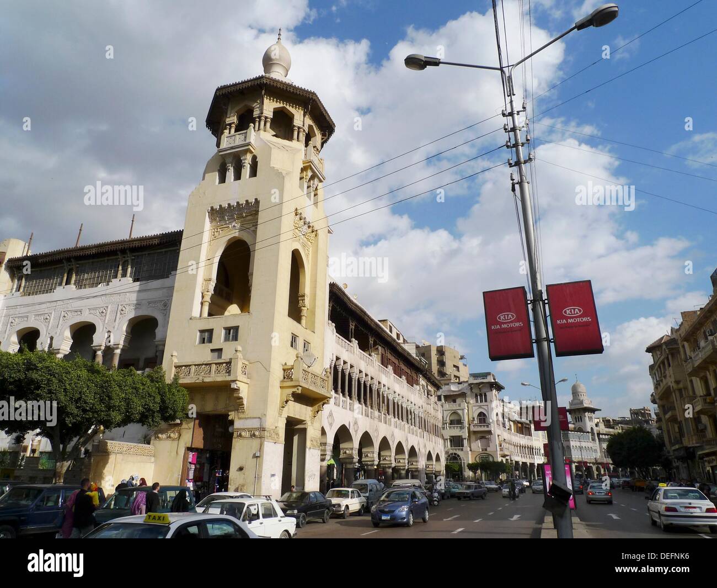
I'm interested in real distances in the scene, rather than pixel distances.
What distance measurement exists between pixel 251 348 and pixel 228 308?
6799 mm

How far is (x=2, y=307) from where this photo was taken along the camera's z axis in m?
32.6

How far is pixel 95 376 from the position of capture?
18.9 m

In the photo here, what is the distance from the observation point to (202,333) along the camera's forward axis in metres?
25.2

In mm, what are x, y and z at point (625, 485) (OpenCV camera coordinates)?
(39272, 28185, 70062)

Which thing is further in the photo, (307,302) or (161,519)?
(307,302)

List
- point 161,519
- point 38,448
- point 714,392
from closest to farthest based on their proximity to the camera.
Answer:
point 161,519
point 38,448
point 714,392

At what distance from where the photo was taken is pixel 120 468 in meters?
21.4

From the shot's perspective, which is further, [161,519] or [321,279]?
[321,279]

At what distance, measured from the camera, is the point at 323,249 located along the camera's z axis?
99.2ft

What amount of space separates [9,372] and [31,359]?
2.57 ft

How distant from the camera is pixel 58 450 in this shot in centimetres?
1784

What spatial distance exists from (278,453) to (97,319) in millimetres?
14852

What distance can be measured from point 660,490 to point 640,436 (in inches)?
2331

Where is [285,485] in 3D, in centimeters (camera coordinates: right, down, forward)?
(-403, 1059, 2641)

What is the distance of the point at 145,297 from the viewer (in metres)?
28.6

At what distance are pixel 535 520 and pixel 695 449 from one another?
3844 cm

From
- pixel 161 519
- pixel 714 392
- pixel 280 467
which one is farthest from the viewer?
pixel 714 392

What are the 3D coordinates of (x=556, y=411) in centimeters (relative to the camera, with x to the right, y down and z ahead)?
(326, 193, 782)

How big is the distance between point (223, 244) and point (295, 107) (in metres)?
10.7

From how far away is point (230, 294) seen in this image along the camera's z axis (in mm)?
30891

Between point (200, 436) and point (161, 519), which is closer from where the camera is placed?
point (161, 519)

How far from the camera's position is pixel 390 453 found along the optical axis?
40.8 metres
